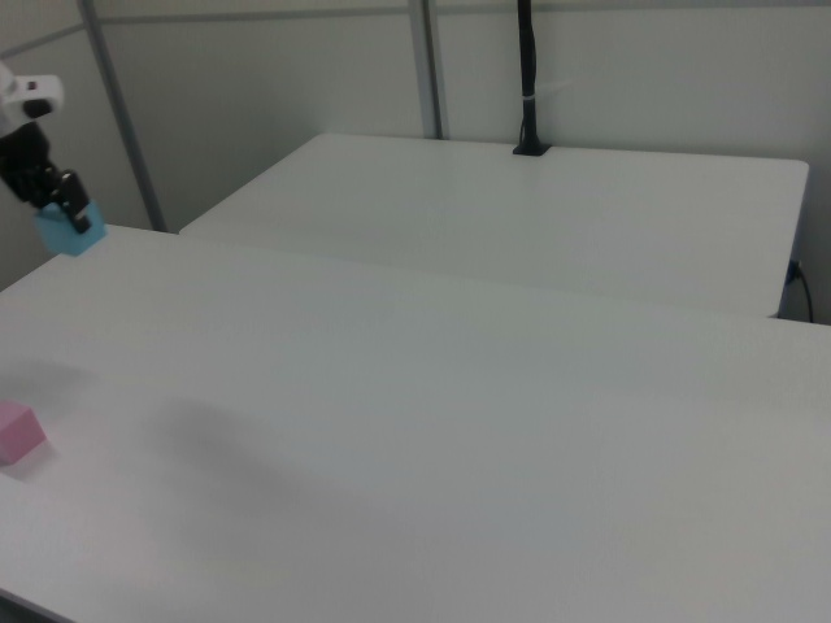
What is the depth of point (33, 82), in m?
1.006
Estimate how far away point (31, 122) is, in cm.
102.5
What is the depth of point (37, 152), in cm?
103.2
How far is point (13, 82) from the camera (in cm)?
98.7
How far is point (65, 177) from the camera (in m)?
1.046
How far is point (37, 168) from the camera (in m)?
1.047
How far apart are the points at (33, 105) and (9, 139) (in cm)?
5.8
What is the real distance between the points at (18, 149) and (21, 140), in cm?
1.2
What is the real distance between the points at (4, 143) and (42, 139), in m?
0.051
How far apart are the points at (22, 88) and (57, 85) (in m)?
0.043
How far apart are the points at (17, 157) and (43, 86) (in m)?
0.098
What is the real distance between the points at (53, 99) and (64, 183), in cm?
11.1
